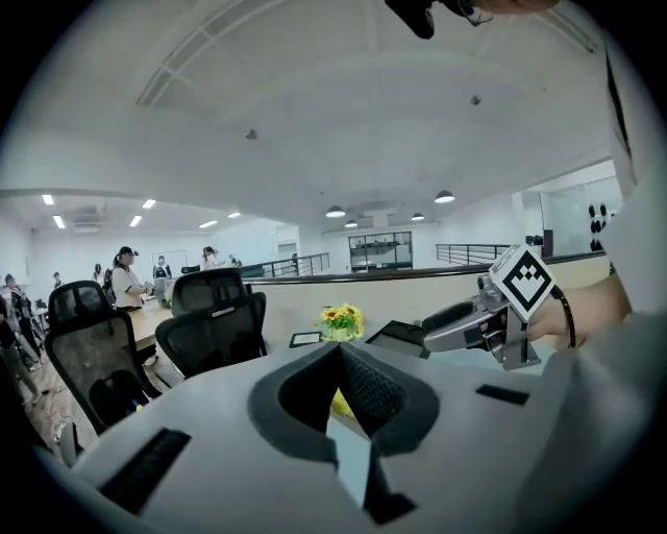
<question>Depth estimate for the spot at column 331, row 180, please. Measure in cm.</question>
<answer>432.5 cm</answer>
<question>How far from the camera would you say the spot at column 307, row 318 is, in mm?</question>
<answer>959 mm</answer>
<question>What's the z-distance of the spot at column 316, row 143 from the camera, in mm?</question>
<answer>2838 mm</answer>
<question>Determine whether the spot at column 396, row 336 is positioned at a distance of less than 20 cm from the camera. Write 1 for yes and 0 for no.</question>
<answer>0</answer>
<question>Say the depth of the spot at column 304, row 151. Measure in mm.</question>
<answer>3050 mm</answer>
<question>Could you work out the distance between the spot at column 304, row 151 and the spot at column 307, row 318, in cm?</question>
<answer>361.3 cm</answer>
